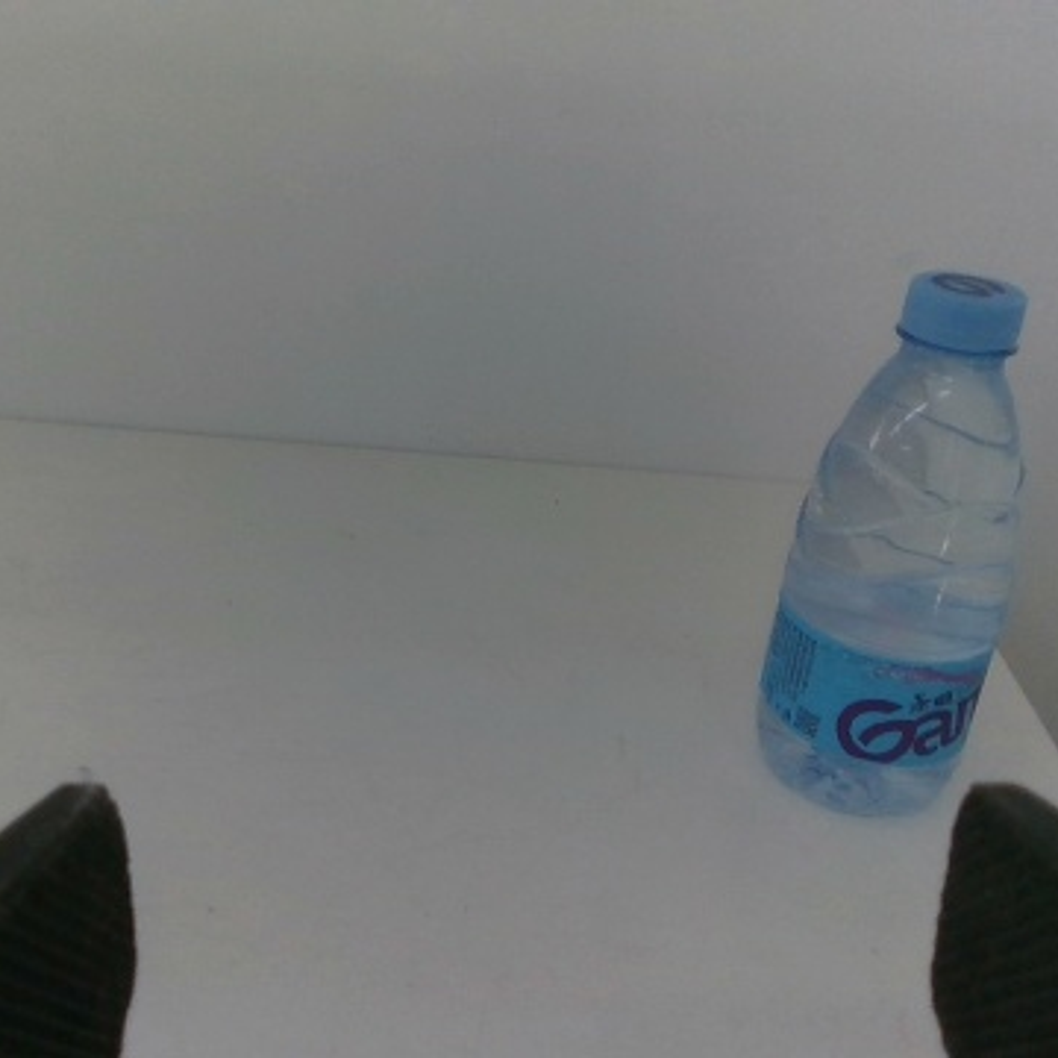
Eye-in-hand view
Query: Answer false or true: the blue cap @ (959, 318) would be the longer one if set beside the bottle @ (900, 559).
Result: False.
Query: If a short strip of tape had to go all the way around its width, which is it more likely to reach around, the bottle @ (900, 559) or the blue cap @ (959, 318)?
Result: The blue cap.
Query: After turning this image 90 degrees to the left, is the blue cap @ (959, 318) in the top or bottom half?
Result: Top.
